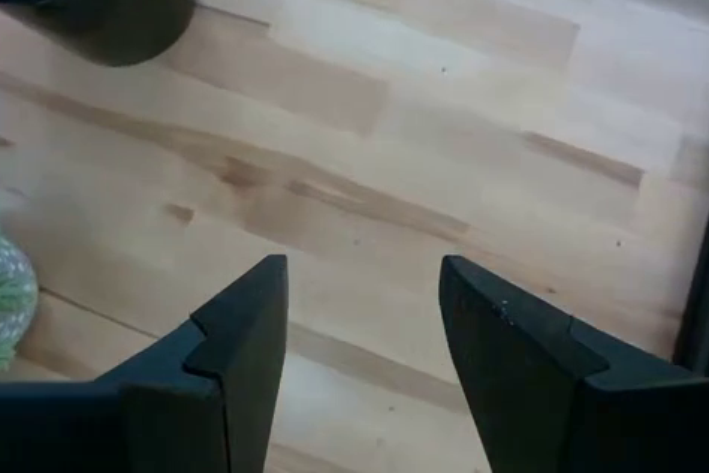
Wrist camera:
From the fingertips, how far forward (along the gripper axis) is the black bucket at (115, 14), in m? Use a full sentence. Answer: Measured along the approach axis, the fingertips are short of the black bucket at (115, 14) by 0.200 m.
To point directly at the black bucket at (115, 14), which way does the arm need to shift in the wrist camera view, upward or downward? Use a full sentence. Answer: Going by the hand-eye camera, the hand must shift toward the black bucket at (115, 14) up.
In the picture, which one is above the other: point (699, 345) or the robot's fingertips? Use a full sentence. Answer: In the picture, the robot's fingertips are above point (699, 345).
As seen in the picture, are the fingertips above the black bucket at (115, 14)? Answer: No.
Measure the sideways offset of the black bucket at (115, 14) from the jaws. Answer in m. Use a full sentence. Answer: Measured sideways from the fingers, the position of the black bucket at (115, 14) is 0.133 m to the left.
